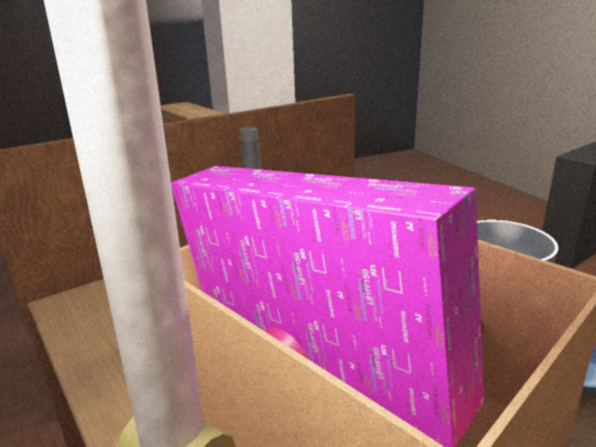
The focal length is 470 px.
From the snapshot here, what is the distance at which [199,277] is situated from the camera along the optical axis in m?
0.54

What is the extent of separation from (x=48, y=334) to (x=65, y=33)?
2.310ft

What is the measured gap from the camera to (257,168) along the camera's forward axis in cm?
80.4

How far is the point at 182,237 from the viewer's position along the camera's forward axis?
3.504ft

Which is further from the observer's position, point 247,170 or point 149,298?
point 247,170

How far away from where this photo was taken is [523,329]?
556mm

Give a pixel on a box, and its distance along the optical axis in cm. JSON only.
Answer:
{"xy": [352, 280], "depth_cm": 36.7}

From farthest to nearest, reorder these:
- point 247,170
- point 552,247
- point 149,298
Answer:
1. point 552,247
2. point 247,170
3. point 149,298

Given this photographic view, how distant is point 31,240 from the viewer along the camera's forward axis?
885 millimetres

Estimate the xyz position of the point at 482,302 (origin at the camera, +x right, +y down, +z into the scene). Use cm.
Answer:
(23.0, 9.9, 58.6)

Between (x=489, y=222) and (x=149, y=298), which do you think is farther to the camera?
(x=489, y=222)

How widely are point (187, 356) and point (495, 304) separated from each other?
1.341 feet

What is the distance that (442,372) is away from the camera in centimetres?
33.9

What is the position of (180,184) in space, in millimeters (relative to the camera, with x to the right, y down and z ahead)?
(-119, -39, 487)

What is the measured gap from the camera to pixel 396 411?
391 millimetres

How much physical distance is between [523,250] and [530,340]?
39.6 cm

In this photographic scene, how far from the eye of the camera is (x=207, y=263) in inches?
20.17

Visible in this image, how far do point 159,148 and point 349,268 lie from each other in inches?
6.80
